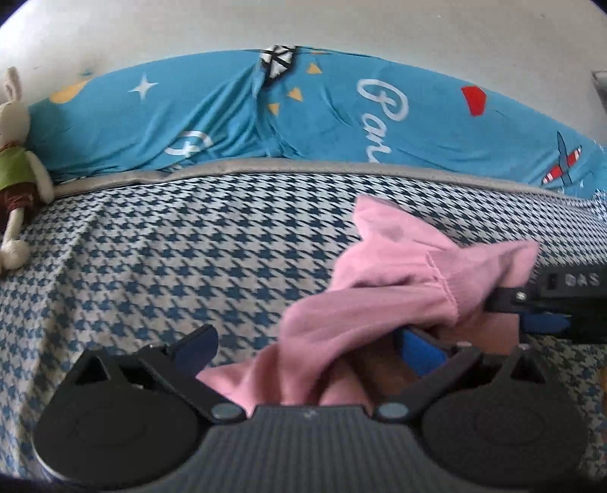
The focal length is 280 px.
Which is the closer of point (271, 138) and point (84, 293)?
point (84, 293)

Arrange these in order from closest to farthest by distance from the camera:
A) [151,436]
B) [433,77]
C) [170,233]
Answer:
[151,436] < [170,233] < [433,77]

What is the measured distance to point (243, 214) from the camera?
301 millimetres

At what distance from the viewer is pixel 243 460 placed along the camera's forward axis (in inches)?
1.73

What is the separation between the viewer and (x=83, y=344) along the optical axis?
0.581 feet

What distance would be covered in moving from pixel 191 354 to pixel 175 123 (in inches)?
14.43

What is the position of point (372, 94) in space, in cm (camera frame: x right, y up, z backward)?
(9.5, 24.2, -35.7)

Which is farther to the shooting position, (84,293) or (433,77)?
(433,77)

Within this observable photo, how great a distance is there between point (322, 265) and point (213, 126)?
0.854 ft

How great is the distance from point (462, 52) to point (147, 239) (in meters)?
0.602

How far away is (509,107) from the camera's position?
14.73 inches

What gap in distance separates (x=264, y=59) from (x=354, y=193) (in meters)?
0.232

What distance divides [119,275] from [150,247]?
1.73 inches

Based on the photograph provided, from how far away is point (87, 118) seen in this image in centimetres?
31.3

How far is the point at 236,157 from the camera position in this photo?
0.383 m

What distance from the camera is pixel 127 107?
12.69 inches

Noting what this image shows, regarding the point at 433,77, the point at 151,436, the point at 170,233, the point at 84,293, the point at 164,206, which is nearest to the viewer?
the point at 151,436

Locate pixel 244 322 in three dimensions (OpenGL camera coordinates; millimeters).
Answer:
(-48, -48, -213)

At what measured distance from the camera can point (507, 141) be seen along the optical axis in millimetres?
399

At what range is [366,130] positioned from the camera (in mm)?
384

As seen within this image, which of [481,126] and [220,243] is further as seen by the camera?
[481,126]

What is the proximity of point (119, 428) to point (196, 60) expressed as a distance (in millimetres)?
447

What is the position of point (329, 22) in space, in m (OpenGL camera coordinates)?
(0.036, 0.390, -0.343)
